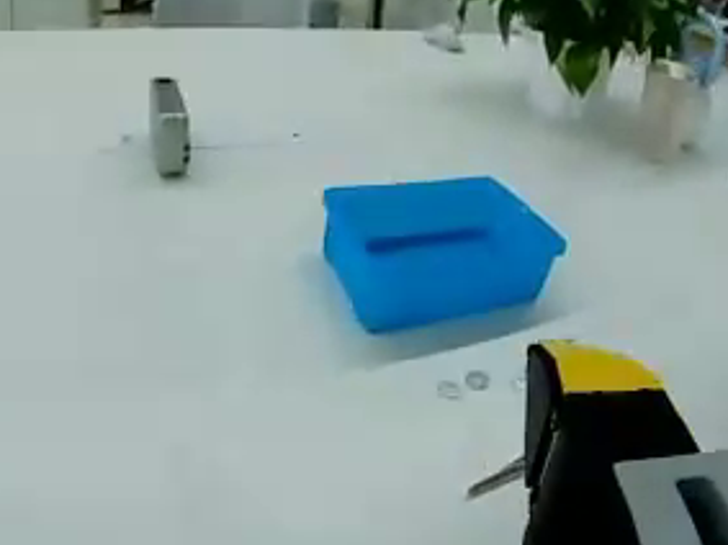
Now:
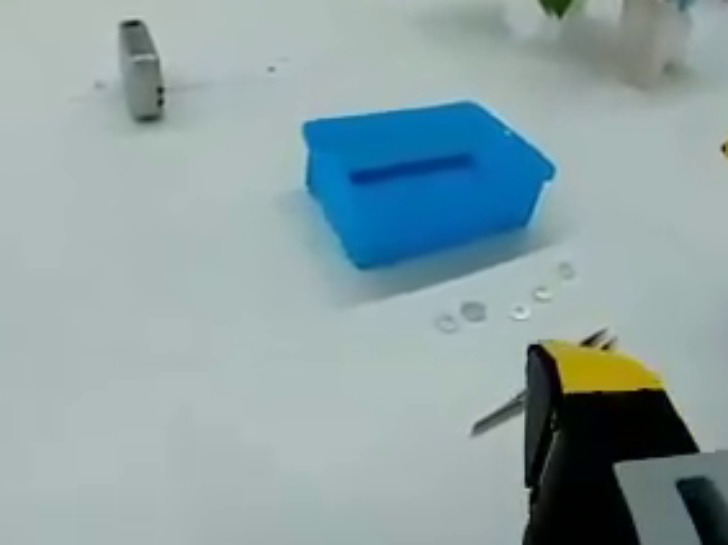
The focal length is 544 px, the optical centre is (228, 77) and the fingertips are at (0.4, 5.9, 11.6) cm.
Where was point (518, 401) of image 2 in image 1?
[515, 466]
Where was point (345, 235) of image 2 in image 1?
[358, 300]
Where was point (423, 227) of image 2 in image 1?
[434, 296]
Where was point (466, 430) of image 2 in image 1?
[464, 492]
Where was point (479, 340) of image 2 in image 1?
[481, 407]
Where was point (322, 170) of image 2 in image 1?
[340, 237]
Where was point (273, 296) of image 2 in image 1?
[285, 353]
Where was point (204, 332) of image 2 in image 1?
[214, 381]
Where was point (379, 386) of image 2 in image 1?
[381, 445]
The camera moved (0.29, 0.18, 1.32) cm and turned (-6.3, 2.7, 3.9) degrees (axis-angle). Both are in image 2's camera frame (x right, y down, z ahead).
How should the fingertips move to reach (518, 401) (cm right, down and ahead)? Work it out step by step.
Match in image 1: (515, 466)
Lens distortion: too large to triangulate
Depth ≈ 22.9 cm
Right of the camera ≈ 15.9 cm
Down from the camera ≈ 17.8 cm
From the fingertips = (right, down, depth) - fingertips = (15.9, 17.8, 22.9) - (0.4, 5.9, 11.6) = (15.5, 11.9, 11.3) cm
Between the fingers? no
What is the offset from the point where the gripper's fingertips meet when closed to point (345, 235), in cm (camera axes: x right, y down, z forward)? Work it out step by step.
Match in image 1: (358, 300)
Lens distortion: too large to triangulate
Depth ≈ 34.5 cm
Right of the camera ≈ 7.8 cm
Down from the camera ≈ 10.5 cm
From the fingertips = (right, down, depth) - fingertips = (7.8, 10.5, 34.5) - (0.4, 5.9, 11.6) = (7.4, 4.6, 22.9) cm
Between the fingers? no
